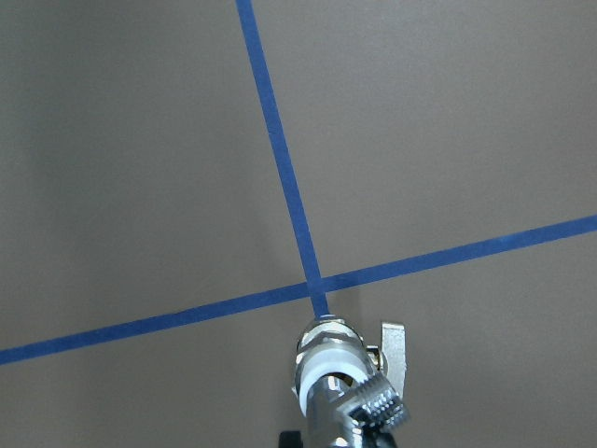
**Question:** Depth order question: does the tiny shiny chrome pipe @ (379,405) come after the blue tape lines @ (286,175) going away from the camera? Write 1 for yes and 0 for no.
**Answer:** 0

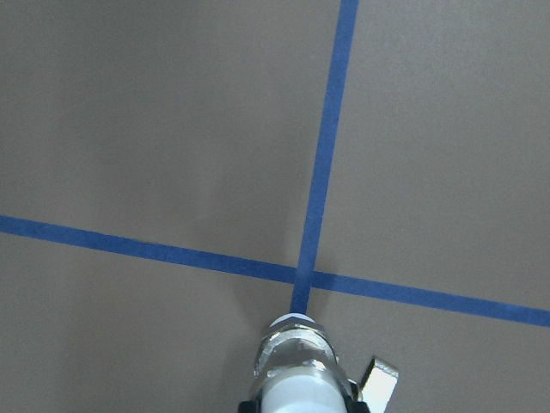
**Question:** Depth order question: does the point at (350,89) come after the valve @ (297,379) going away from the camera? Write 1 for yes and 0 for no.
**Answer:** 1

